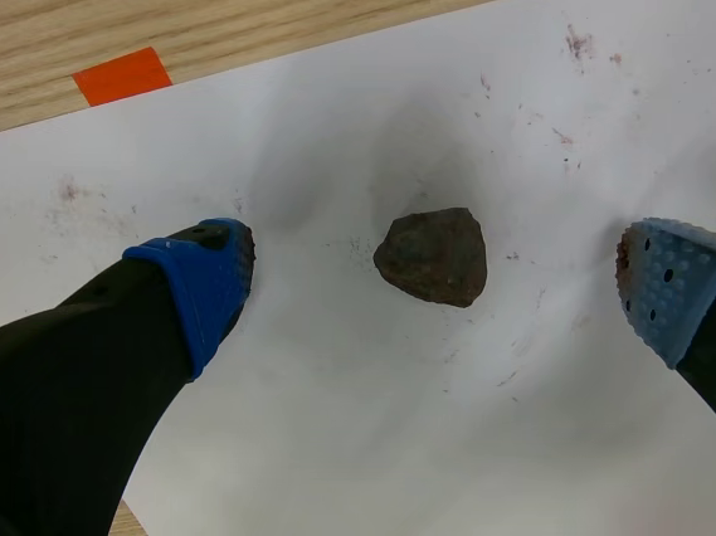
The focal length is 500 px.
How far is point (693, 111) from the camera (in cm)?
10.5
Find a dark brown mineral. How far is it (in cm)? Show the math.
Location: (430, 256)
Edge pixels: (374, 257), (485, 257)
Apparent span = 485 - 374 = 111 px
Real span ≈ 2.5 cm
Distance from the camera = focal length * real span / apparent span = 500 * 2.5 / 111 = 11.3 cm
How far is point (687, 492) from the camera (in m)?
0.163
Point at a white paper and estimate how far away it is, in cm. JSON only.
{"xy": [360, 409], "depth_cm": 14.9}
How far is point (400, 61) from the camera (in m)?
0.102
